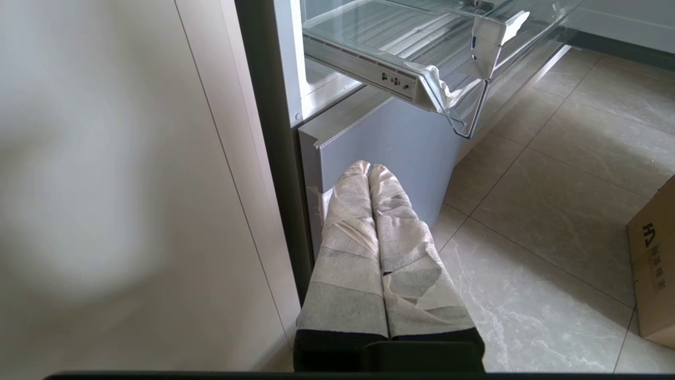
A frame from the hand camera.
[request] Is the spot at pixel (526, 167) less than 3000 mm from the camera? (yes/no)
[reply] Yes.
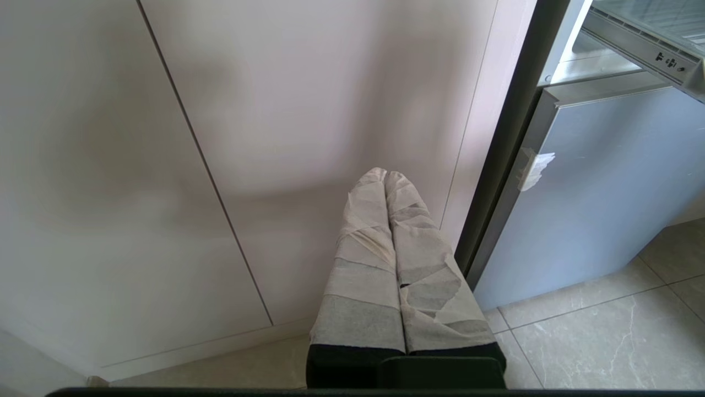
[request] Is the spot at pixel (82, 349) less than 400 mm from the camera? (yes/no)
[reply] No.
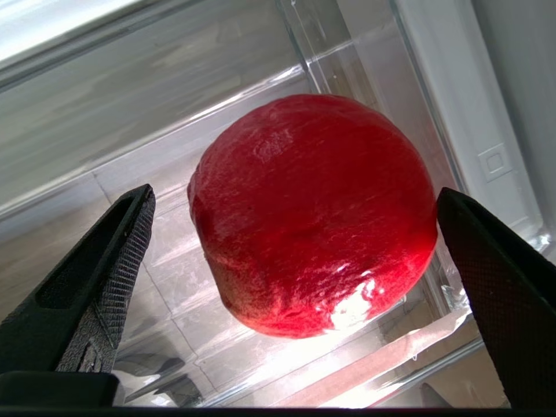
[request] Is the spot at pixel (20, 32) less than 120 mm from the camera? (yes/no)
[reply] No.
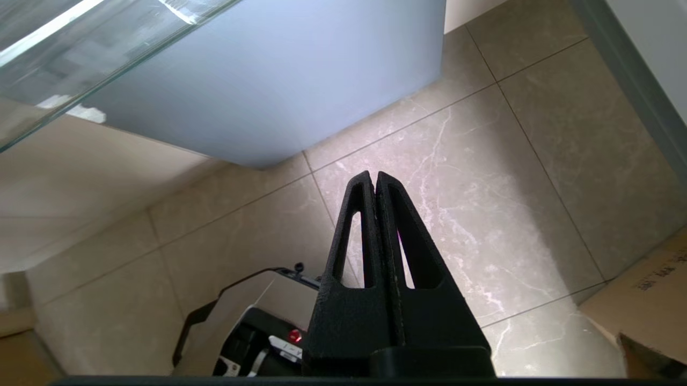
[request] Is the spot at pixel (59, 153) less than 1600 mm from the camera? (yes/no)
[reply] Yes.
